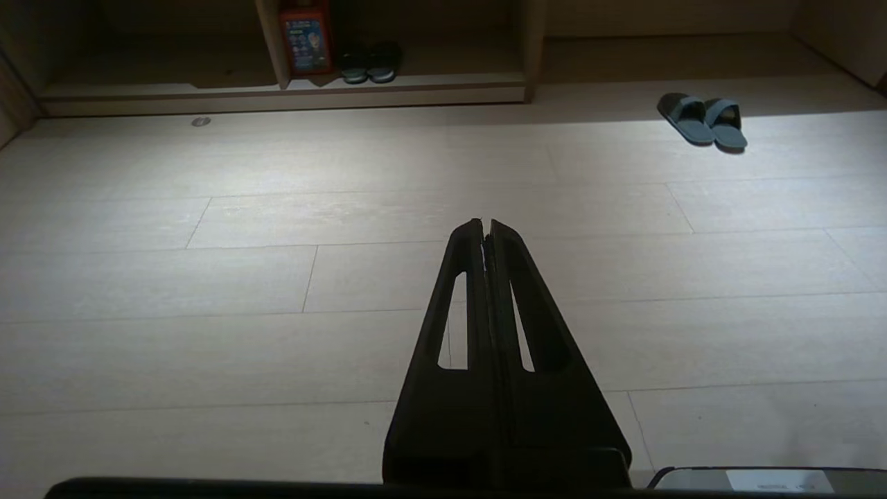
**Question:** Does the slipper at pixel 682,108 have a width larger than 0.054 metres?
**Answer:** Yes.

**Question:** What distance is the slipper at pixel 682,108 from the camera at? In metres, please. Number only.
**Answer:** 1.378

